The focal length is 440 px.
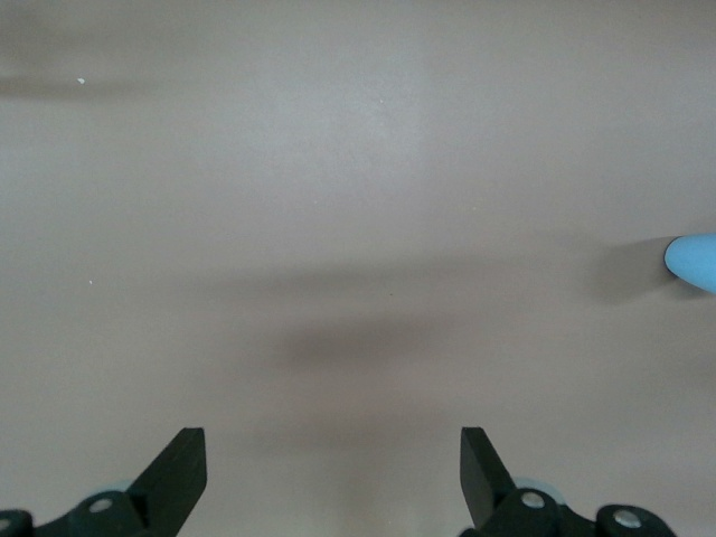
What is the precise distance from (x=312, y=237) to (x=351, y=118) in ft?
0.506

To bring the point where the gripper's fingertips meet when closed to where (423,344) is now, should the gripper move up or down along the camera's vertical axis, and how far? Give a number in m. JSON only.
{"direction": "down", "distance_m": 0.035}

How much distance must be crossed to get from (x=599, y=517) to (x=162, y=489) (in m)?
0.112

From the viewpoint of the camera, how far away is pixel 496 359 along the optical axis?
0.602 metres

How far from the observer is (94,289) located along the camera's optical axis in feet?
1.850

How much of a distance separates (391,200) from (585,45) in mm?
292

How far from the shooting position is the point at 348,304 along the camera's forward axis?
0.578 m

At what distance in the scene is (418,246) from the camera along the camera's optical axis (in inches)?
22.12

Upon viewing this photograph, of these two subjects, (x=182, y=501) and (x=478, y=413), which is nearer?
(x=182, y=501)

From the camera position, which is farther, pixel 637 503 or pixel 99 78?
pixel 637 503

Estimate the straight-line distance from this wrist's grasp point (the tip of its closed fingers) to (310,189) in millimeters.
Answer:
415

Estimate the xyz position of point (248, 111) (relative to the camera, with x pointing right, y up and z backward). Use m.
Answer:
(-0.135, 0.194, -0.516)

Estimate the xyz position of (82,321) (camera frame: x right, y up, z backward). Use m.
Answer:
(-0.373, -0.064, -0.574)

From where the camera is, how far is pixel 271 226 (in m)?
0.550

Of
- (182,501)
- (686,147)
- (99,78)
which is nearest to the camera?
(182,501)

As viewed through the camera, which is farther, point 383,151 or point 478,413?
point 478,413

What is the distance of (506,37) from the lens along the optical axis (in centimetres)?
50.5

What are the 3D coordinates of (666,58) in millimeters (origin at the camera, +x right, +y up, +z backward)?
(364, 257, -514)

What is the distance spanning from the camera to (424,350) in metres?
0.597

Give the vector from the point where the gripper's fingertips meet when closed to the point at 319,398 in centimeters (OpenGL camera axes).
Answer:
(-4.9, -11.5, -44.6)

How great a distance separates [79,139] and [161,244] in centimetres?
15.4

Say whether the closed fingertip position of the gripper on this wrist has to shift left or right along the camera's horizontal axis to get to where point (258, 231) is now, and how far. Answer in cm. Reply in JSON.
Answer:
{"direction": "left", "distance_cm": 12.0}

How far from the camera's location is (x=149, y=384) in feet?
1.963

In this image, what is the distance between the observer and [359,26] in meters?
0.497

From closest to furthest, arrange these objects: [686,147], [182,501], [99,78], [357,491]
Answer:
[182,501], [99,78], [686,147], [357,491]

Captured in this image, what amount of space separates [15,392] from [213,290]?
0.320 meters

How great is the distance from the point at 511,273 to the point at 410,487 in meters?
0.353
